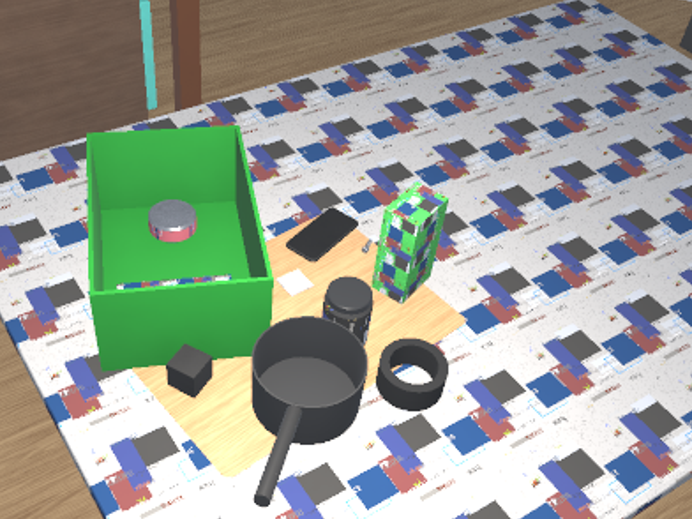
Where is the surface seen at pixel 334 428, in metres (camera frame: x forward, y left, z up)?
(1.231, 0.017, -0.244)

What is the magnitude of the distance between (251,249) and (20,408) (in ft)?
3.40

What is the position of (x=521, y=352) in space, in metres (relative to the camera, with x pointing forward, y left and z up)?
(1.414, -0.289, -0.153)

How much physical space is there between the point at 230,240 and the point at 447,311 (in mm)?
405

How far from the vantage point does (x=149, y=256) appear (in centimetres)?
148.2

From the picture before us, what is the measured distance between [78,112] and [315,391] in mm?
1566

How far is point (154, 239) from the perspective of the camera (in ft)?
4.97

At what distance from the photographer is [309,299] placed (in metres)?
1.45

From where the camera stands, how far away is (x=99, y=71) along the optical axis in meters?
2.48

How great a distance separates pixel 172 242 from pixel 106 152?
0.625 feet

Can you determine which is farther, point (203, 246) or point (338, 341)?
point (203, 246)

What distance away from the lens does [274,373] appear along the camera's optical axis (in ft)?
4.35

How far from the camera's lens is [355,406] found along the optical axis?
4.071 ft

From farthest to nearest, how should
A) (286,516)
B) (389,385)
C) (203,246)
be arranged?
(203,246) > (389,385) > (286,516)

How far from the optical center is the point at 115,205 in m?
1.55

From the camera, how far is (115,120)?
2.63m

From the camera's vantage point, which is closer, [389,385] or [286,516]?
[286,516]
